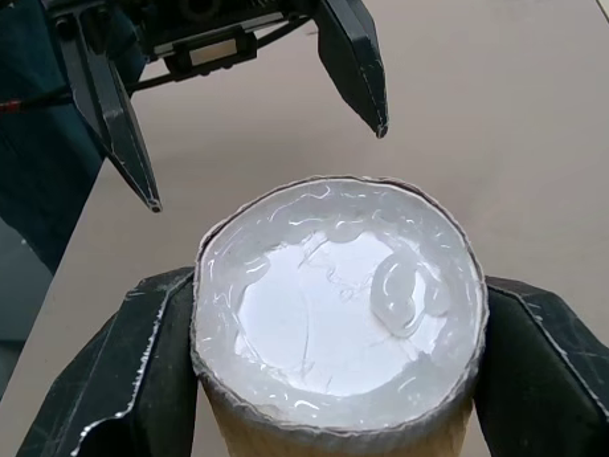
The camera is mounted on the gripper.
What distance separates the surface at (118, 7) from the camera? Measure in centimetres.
17.7
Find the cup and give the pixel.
(339, 307)
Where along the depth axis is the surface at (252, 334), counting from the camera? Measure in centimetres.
8.5
